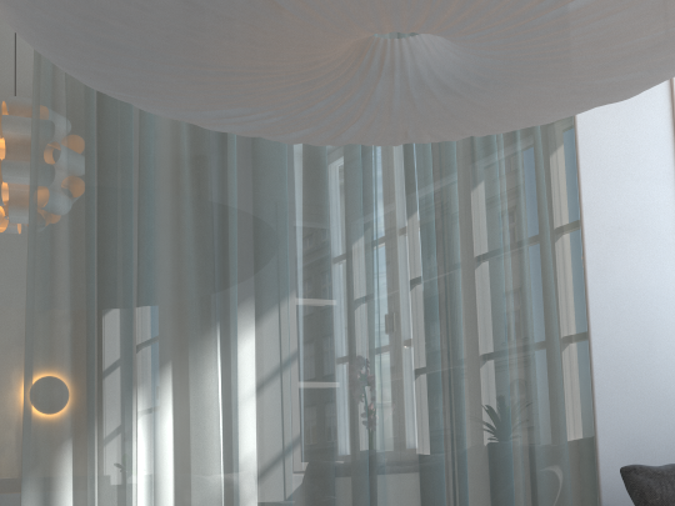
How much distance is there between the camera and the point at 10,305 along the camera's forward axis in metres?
2.77

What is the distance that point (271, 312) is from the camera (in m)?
3.08

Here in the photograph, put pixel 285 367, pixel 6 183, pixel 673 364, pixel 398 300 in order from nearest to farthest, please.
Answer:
pixel 6 183 < pixel 285 367 < pixel 398 300 < pixel 673 364

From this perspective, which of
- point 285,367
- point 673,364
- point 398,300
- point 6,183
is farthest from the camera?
point 673,364

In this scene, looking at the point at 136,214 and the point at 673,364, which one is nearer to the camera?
the point at 136,214

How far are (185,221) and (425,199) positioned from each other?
78 cm

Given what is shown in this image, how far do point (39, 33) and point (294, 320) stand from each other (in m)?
1.33

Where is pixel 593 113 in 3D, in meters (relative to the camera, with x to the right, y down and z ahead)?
(0.87, -0.48, 3.78)

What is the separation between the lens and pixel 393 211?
3.33 metres

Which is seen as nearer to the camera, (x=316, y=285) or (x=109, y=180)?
(x=109, y=180)

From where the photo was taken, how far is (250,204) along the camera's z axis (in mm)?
3121

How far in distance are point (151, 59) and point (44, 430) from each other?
46.1 inches

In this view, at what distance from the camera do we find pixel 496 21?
1.80m

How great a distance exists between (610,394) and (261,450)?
4.12 feet

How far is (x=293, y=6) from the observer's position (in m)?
1.73

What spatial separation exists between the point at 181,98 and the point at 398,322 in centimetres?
132

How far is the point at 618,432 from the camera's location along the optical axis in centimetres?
356

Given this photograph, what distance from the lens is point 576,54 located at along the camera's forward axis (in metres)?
1.95

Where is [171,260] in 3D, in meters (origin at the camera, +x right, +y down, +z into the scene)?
(-0.44, 0.02, 2.98)

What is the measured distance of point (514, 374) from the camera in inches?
134

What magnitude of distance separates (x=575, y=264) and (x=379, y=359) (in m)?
0.82

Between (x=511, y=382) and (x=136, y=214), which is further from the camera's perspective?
(x=511, y=382)

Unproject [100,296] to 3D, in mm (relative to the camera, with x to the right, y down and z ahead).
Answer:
(-608, 114, 2872)
